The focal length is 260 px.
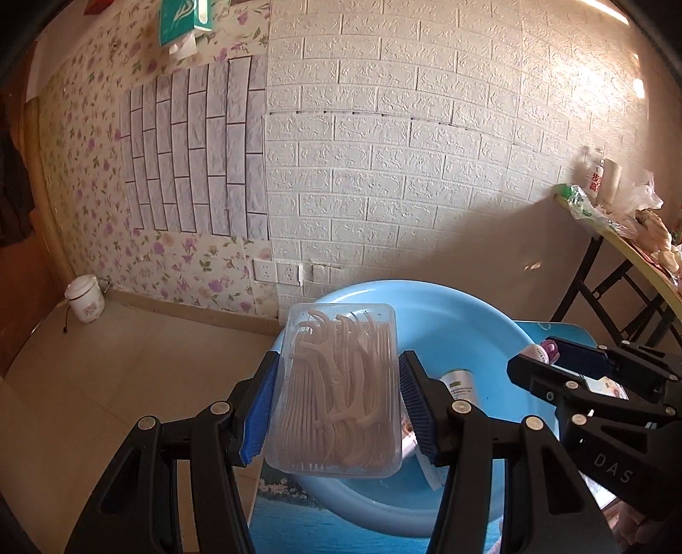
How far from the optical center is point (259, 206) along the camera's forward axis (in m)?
0.758

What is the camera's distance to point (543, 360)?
121 mm

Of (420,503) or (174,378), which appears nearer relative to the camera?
(420,503)

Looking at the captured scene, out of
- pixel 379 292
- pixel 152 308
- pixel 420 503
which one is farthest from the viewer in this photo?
pixel 152 308

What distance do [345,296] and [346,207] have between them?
1.708ft

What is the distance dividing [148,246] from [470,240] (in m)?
1.243

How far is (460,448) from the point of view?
5.8cm

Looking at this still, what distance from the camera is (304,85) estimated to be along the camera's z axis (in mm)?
531

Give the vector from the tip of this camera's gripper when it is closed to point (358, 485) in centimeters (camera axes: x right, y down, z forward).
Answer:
(1.6, 13.6, 5.1)

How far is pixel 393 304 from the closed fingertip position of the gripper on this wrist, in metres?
0.172

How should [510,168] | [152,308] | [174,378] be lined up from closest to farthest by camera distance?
1. [510,168]
2. [174,378]
3. [152,308]

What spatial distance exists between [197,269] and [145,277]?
0.381 meters

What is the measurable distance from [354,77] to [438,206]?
428 mm

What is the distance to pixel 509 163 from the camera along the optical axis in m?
0.569

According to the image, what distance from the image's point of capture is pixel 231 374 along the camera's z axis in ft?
3.159

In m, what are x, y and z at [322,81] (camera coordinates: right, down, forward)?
(-0.047, -0.537, 0.522)

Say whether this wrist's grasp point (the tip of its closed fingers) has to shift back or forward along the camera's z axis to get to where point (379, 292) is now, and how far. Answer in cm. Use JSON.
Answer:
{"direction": "forward", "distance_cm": 15.4}

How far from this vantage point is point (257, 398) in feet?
0.269

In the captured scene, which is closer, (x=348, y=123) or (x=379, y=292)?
(x=379, y=292)

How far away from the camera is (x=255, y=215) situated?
77.7 centimetres

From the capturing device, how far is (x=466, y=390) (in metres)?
0.224

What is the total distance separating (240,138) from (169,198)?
37.1cm

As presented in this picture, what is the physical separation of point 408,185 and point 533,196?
0.410m

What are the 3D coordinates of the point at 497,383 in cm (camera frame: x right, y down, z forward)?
(17.1, 10.3, 23.6)

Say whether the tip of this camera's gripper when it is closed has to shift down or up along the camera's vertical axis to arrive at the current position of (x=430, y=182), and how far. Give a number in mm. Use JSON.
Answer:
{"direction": "up", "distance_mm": 329}

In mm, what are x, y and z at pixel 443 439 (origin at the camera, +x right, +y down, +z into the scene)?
(31, 46, 66)

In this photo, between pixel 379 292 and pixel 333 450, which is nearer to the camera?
pixel 333 450
